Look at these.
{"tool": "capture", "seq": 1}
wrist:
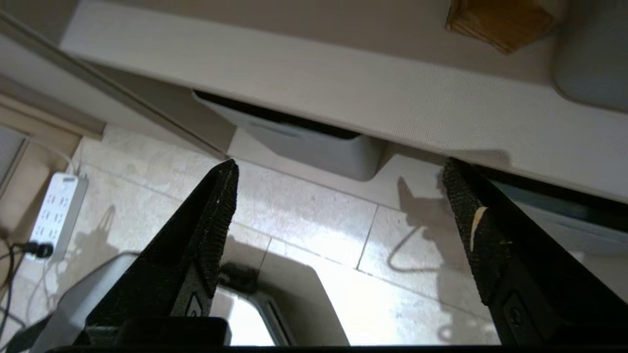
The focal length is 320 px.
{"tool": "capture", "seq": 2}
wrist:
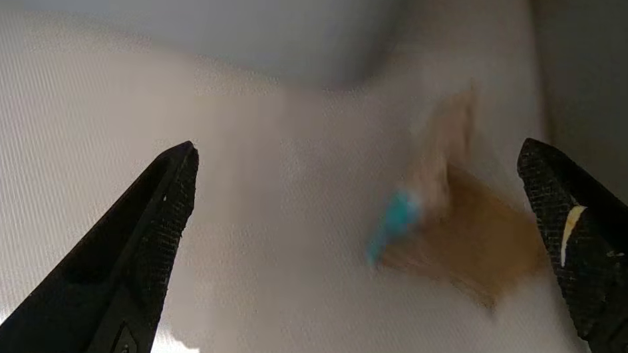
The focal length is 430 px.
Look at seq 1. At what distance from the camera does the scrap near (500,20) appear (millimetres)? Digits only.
246
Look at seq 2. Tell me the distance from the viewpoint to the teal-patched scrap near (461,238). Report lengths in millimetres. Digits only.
165
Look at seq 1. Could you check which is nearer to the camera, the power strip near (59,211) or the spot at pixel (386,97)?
spot at pixel (386,97)
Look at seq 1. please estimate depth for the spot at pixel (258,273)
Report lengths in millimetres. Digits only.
714
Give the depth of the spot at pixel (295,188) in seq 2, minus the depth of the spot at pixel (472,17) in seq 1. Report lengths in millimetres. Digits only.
-81
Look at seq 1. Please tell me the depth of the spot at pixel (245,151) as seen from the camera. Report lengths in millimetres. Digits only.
725
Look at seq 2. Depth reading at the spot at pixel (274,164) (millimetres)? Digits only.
173
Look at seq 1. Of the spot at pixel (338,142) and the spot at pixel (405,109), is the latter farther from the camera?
Nope
